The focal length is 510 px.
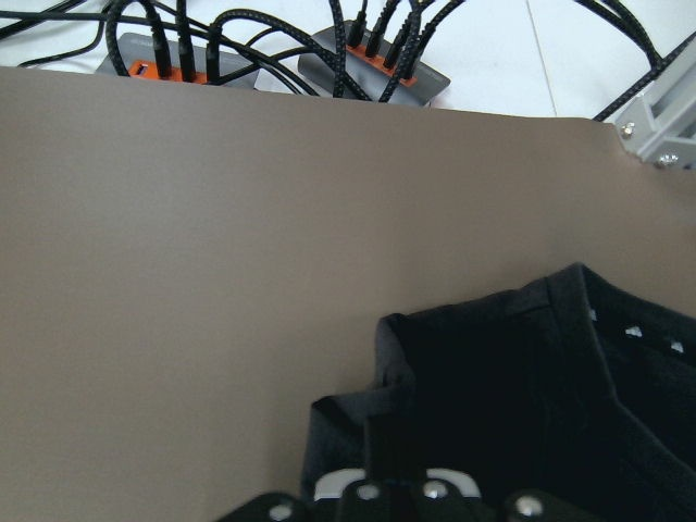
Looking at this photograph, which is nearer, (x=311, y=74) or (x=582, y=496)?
(x=582, y=496)

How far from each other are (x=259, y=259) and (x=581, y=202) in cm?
17.7

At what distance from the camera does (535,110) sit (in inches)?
15.89

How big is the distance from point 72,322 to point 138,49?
8.34 inches

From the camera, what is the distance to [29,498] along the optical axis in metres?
0.169

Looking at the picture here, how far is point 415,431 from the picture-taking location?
0.457 ft

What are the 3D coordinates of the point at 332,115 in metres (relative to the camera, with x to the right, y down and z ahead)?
(-0.009, -0.080, 0.273)

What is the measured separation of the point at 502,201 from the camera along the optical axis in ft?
0.872

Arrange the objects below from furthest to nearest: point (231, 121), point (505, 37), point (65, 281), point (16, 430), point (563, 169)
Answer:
point (505, 37) > point (563, 169) > point (231, 121) > point (65, 281) > point (16, 430)

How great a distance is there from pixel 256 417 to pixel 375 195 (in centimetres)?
12.2

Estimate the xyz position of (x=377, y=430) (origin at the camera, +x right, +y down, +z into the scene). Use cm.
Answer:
(0.8, 4.6, 14.0)

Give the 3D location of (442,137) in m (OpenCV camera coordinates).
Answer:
(0.052, -0.070, 0.280)

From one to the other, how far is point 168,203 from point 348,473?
0.161 metres

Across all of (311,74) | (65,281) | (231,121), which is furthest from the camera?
(311,74)

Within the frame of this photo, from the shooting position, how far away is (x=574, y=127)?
1.011 ft

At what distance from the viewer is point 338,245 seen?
0.238 m

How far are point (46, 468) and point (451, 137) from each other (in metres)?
0.240

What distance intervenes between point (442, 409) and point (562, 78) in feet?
1.098

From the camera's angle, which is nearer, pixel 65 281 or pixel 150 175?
pixel 65 281

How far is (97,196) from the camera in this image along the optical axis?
23.1 cm

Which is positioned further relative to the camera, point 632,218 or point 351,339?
point 632,218

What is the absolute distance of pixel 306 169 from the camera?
0.839 feet

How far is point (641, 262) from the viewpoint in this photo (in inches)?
10.37
